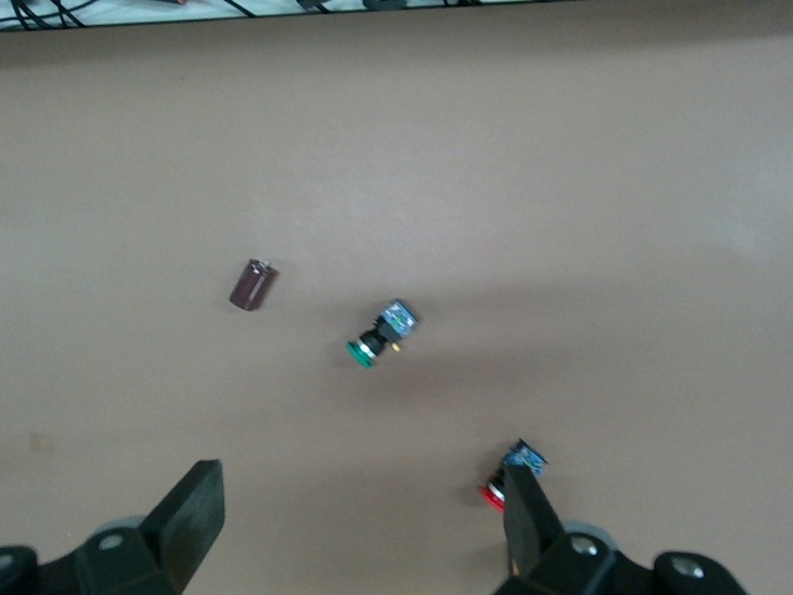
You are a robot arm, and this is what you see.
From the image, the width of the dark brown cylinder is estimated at 0.03 meters.
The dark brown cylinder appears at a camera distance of 0.51 meters.
